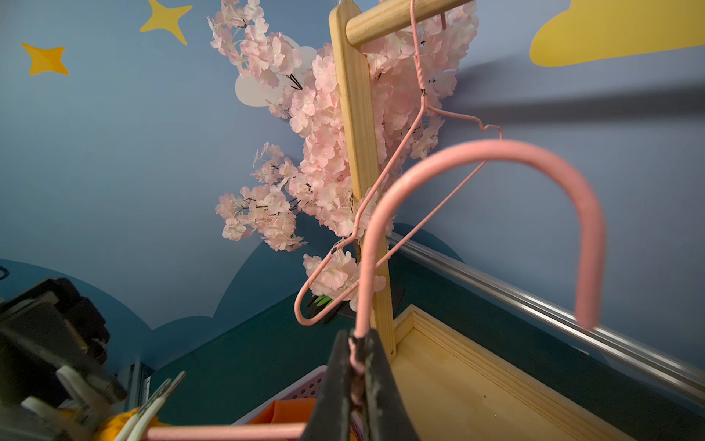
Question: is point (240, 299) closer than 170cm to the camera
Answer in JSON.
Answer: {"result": true}

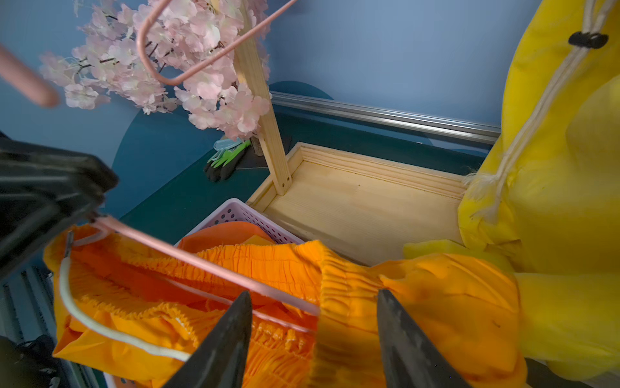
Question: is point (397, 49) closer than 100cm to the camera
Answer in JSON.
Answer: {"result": true}

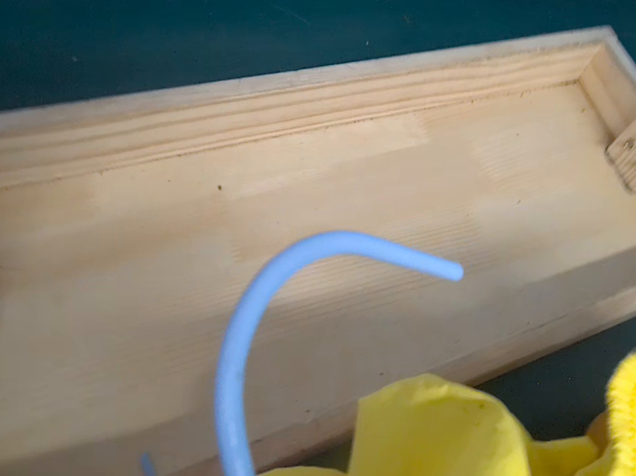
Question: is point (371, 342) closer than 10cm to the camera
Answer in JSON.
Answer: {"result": false}

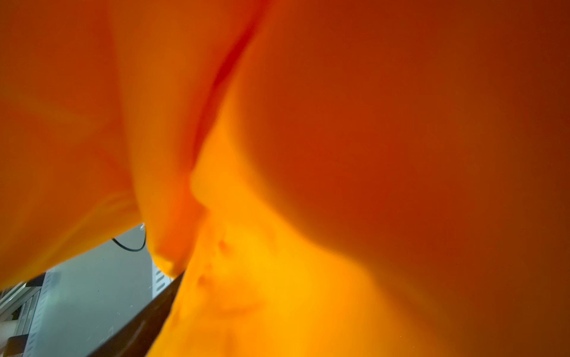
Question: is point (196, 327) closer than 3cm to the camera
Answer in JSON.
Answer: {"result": false}

